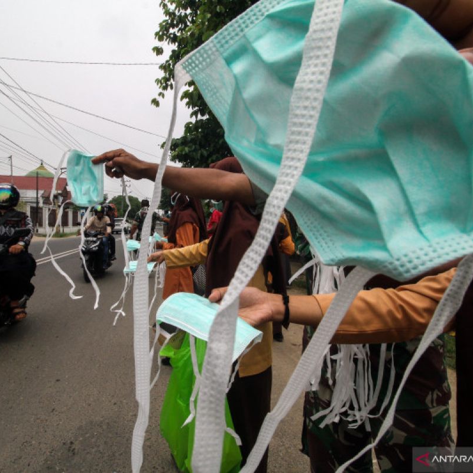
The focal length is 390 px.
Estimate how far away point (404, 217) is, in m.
0.384
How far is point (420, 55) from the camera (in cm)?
36.8
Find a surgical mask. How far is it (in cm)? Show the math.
Position in the image: (202, 319)
Opposite edges: (161, 303), (258, 342)
Span in pixels = √((258 − 161)² + (342 − 303)²) = 105 px
Physical span ≈ 16.5 cm
Depth = focal length × physical span ÷ span in pixels = 390 × 16.5 ÷ 105 = 61.3 cm
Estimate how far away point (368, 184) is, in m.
0.398
